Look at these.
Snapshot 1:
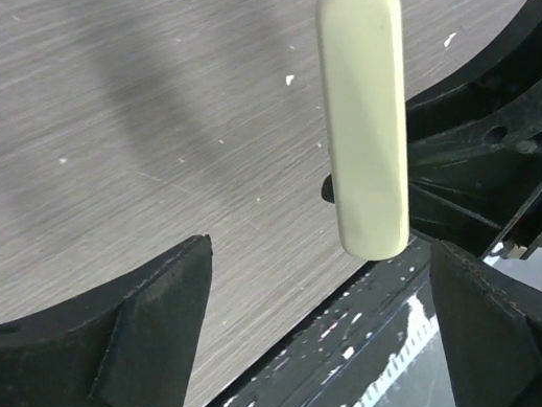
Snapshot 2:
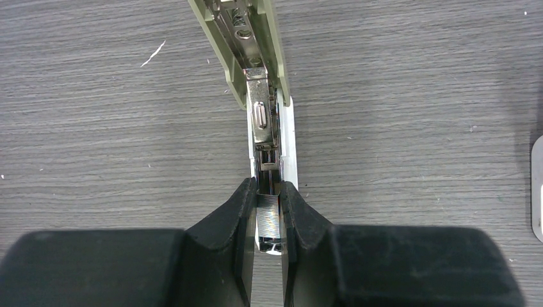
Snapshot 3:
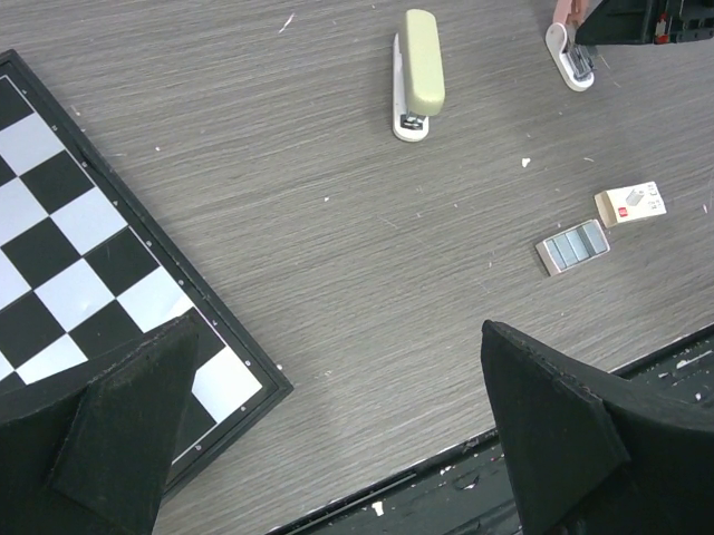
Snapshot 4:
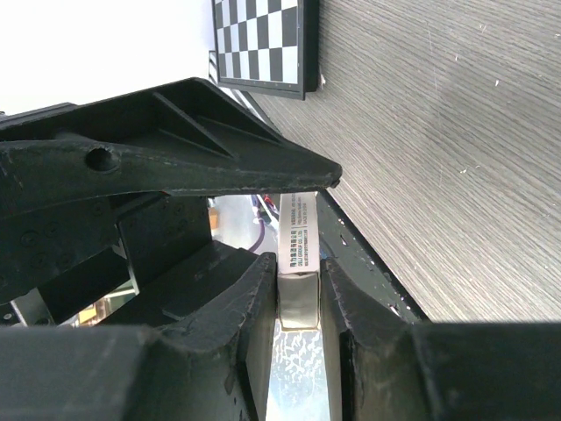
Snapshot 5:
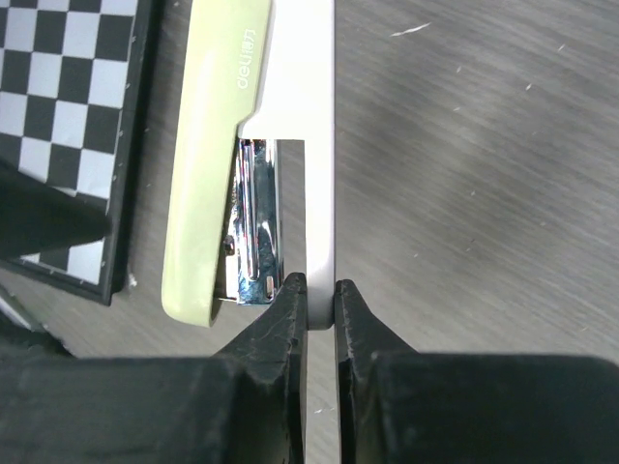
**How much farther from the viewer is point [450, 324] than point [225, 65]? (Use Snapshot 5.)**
6.0 inches.

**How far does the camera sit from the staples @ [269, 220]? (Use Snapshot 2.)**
6.1 inches.

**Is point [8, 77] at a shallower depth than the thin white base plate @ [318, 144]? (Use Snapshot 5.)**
No.

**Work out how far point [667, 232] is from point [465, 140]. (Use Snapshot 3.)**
8.0 inches.

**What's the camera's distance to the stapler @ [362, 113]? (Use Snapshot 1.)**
5.9 inches.

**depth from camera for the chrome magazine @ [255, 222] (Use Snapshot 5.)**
5.0 inches.

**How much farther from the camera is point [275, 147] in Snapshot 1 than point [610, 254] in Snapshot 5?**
5.8 inches.

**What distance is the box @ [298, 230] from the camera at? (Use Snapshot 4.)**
5.7 inches.

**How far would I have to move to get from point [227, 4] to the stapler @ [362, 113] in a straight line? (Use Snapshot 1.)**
9.3 inches.

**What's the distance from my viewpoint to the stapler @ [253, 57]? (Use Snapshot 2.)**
5.3 inches.

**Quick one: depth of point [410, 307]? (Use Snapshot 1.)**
18.7 inches.

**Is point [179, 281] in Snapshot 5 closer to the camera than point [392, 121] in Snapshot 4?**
Yes.

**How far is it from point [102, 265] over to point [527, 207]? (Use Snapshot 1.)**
10.2 inches.

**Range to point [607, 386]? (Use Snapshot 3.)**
3.6 inches.

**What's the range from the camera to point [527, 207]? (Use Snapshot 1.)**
6.7 inches.

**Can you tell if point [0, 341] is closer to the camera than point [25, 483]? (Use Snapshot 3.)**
No.

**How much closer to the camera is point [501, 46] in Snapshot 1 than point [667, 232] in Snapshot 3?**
10.1 inches.

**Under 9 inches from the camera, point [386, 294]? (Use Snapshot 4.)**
No.

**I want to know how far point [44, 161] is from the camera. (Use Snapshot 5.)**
14.5 inches.

